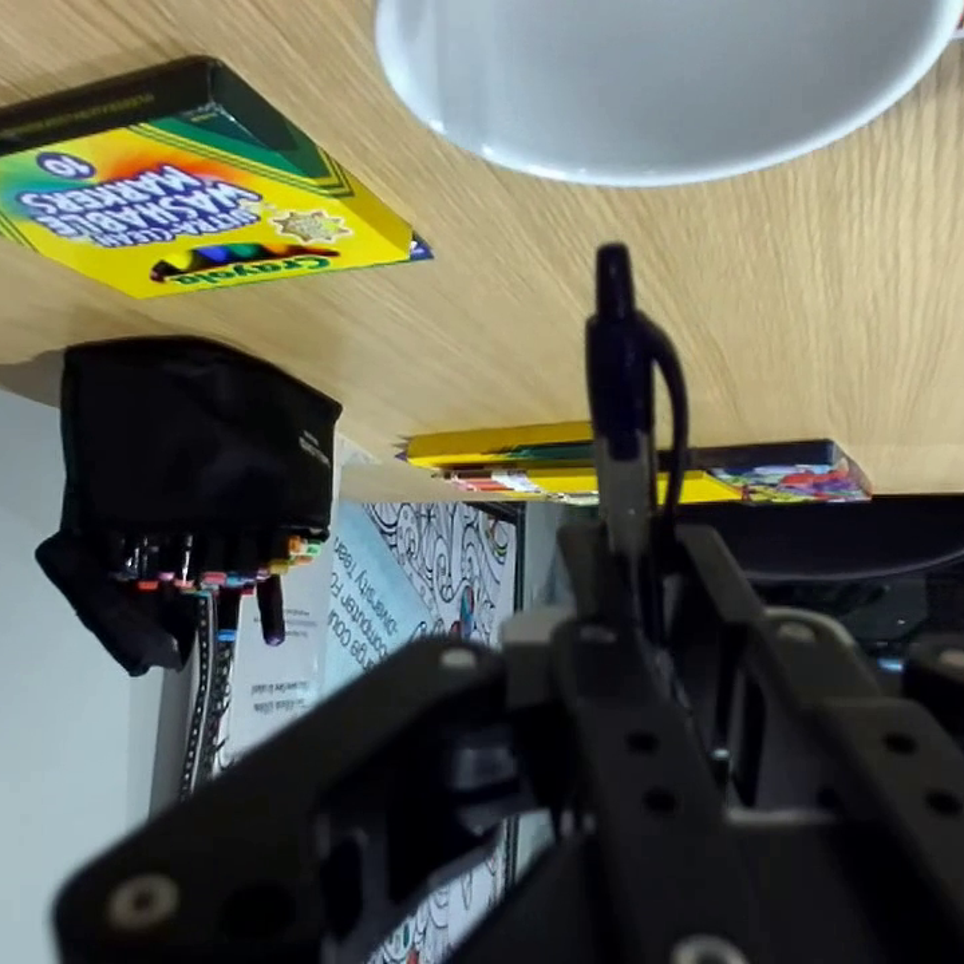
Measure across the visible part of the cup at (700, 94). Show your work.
True span ≈ 9.0 cm
Edge pixels: (396, 94), (905, 94)
Span in pixels = 905 - 396 = 509 px
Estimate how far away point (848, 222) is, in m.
0.425
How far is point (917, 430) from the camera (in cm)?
79.6
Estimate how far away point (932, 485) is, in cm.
103.6
